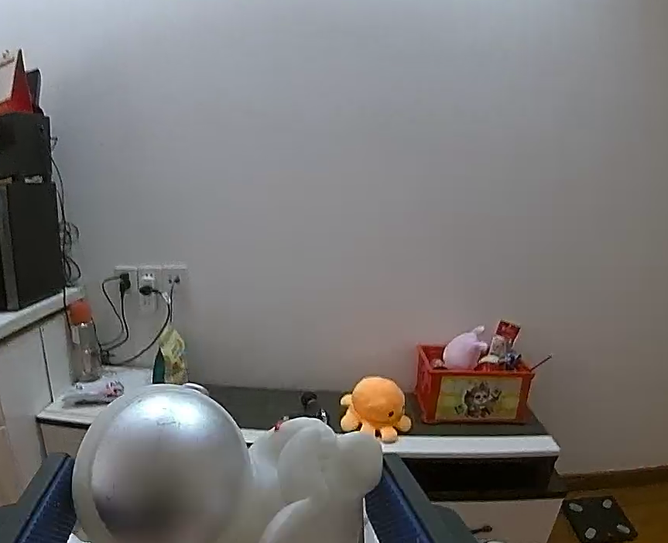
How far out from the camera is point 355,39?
1.32 metres

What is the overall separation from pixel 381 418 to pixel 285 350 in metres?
0.41

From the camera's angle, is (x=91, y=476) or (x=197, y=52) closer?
(x=91, y=476)

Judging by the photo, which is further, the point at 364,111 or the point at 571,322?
the point at 571,322

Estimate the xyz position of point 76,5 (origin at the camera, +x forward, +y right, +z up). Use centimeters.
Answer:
(127.8, -79.7, 95.2)

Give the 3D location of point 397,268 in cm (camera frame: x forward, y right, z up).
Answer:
(142.6, 19.1, 1.2)

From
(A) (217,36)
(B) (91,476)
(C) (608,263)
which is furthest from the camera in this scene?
(C) (608,263)

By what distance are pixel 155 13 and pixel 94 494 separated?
1579 millimetres

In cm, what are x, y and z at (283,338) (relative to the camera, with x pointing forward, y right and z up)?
(145.1, -15.3, -20.6)

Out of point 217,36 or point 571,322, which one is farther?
point 571,322

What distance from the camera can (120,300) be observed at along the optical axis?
55.45 inches

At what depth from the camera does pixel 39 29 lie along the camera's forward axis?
1283 mm

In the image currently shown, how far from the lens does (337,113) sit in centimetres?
135.8

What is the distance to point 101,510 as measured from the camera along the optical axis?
0.243 feet

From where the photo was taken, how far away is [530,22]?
1.32 metres

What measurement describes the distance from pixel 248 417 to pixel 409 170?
0.84m

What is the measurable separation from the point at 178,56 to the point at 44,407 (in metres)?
1.14

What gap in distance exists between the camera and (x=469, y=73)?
1.35 metres

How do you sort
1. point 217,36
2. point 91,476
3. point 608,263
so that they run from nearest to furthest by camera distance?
point 91,476
point 217,36
point 608,263

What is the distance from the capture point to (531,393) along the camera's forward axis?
4.908ft

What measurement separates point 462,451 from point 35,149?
1.45m

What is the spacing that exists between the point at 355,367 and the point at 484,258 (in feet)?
1.73

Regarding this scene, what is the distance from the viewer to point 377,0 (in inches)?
51.50
